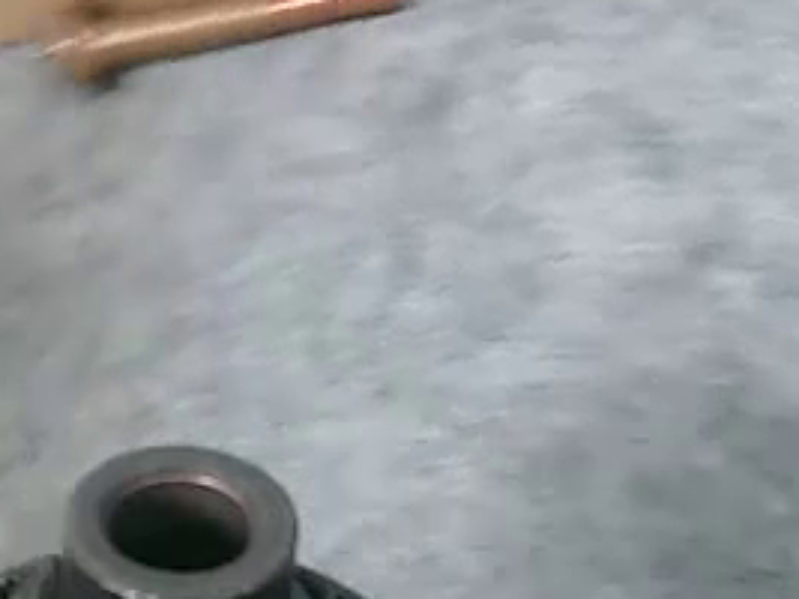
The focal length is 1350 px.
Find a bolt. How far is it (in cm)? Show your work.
Pixel: (234, 22)
Opposite edges: (46, 52), (401, 2)
Size in the image = √((401 - 46)² + (52 - 2)²) = 359 px
Actual size ≈ 7.3 cm
Distance = focal length · actual size / size in the image = 1350 · 7.3 / 359 = 27.5 cm
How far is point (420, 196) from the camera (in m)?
0.25
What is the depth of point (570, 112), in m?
0.25
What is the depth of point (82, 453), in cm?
25.3
